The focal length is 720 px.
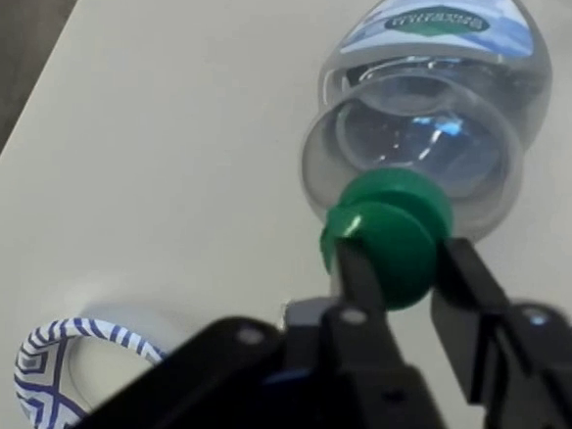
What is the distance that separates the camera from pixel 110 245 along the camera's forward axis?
49.6 centimetres

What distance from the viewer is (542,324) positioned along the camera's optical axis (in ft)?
0.410

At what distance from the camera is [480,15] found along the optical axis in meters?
0.271

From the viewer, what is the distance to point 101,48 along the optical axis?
1.408 feet

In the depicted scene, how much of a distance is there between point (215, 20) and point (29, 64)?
3.927ft

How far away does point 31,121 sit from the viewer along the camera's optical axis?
467mm

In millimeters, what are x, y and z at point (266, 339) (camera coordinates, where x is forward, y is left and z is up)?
(119, 3, -21)

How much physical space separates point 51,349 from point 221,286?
146mm

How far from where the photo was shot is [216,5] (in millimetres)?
399

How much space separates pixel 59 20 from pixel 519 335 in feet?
4.722

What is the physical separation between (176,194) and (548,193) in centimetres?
22.5

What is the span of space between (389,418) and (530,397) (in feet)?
0.091

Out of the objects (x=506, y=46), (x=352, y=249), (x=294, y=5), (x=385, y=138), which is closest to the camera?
(x=352, y=249)

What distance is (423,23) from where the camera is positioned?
0.256 metres

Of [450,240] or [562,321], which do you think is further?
[450,240]

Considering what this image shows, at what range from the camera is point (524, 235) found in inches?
16.42

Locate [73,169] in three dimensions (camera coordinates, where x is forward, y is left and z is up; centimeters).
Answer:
(47.5, 14.1, 3.0)

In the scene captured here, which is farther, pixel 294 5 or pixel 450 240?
pixel 294 5

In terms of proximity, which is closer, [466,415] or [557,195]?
[557,195]

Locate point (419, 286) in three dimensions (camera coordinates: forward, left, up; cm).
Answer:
(17.1, -3.2, -1.7)

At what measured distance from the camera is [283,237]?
0.458m

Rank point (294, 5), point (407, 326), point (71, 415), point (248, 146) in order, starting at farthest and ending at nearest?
point (71, 415) > point (407, 326) > point (248, 146) > point (294, 5)

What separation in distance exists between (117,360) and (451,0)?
381 mm
